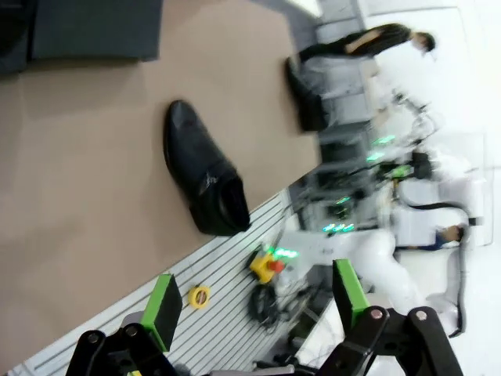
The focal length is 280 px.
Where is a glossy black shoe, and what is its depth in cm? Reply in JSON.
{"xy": [209, 180], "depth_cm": 48.0}
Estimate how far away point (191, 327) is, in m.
0.69
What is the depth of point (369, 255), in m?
0.78
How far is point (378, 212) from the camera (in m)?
2.52
